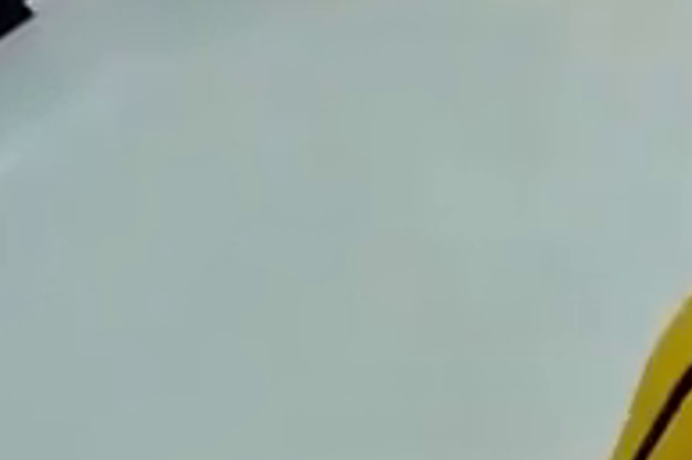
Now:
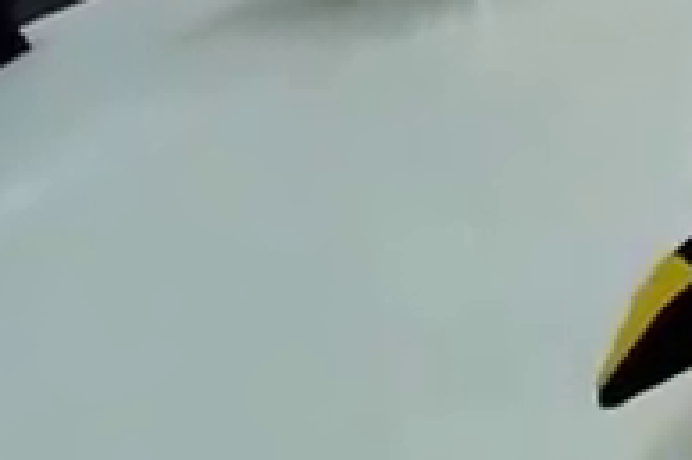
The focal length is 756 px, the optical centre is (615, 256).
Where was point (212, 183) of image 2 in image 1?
[181, 132]
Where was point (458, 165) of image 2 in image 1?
[458, 85]
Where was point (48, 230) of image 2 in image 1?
[9, 202]
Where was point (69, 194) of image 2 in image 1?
[37, 160]
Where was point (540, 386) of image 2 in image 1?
[539, 362]
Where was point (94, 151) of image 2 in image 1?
[70, 111]
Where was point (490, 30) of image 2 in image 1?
out of view
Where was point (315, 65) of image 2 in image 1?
out of view
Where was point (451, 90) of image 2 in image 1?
[459, 5]
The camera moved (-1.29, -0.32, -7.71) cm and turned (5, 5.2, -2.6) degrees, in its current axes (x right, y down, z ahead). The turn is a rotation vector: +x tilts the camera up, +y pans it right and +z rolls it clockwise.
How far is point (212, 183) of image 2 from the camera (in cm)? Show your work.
In image 1: (181, 132)
Lens distortion: too large to triangulate
Depth ~ 39.9 cm
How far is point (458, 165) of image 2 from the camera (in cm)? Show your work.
In image 1: (458, 85)
Lens distortion: small
With the camera's turn undone = (458, 85) rotated by (-5, -5.2, 2.6) degrees = (395, 142)
Disparity in x = 395 - 458 = -63 px
Pixels from centre = 395 - 615 = -220 px
Depth = (focal length * move right - pixels from centre * move ahead) / disparity = (756 * (-1.29) - (-220) * (-7.71)) / (-63) = (-975.24 - 1696.2) / (-63) = -2671.44 / (-63) = 42.4 cm
